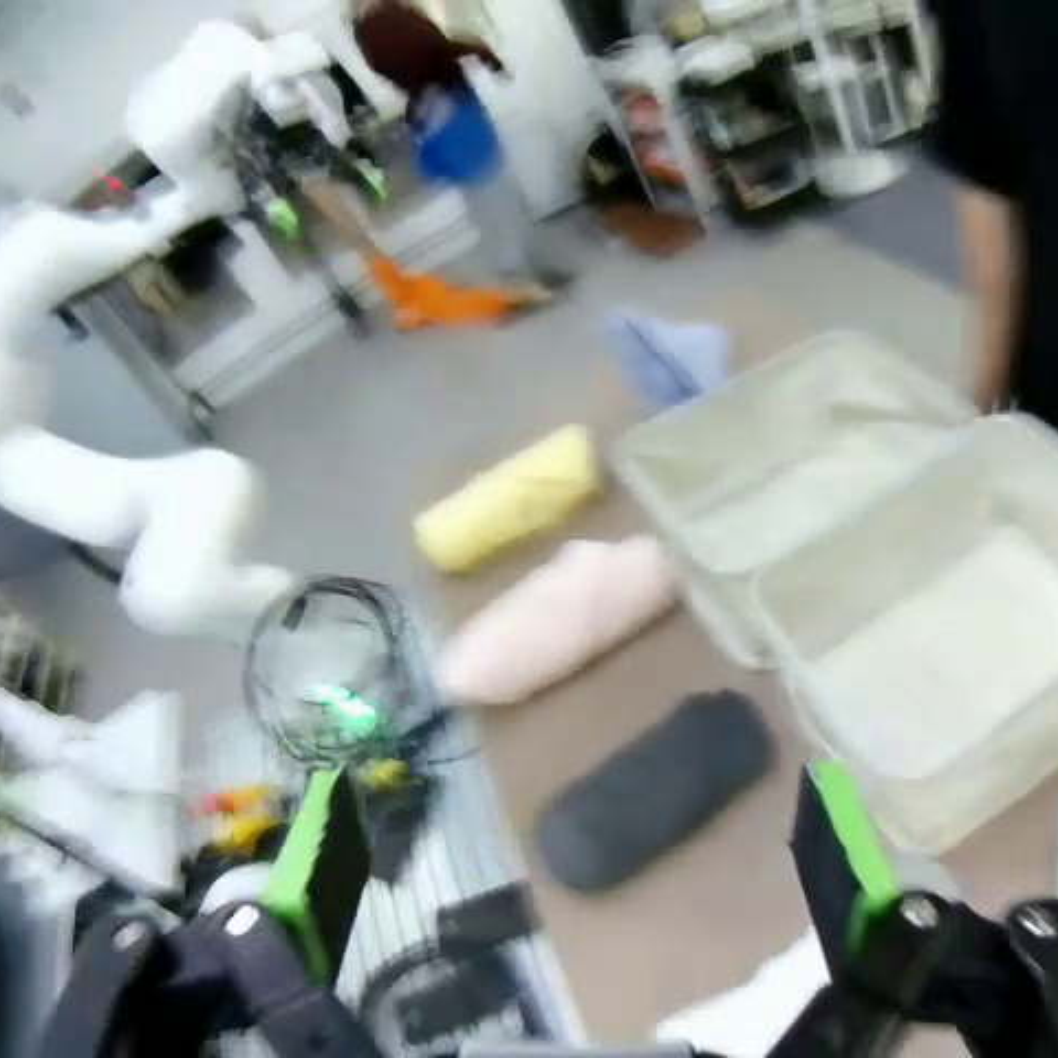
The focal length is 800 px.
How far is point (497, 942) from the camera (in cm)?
76.3
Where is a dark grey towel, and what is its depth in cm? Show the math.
Location: (653, 787)
Opposite edges: (547, 872), (761, 713)
Size in pixels = √((761 − 547)² + (872 − 713)²) = 267 px
Physical size ≈ 21.0 cm
Depth = focal length × physical size ÷ size in pixels = 800 × 21.0 ÷ 267 = 62.9 cm
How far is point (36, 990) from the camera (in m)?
0.798
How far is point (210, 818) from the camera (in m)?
1.069
